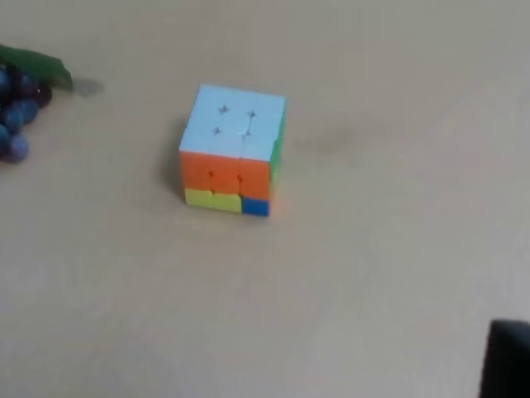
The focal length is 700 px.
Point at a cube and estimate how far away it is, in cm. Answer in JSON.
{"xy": [232, 151], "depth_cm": 39.4}
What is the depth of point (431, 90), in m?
0.49
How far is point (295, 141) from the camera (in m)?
0.46
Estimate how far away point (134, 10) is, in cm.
54.3
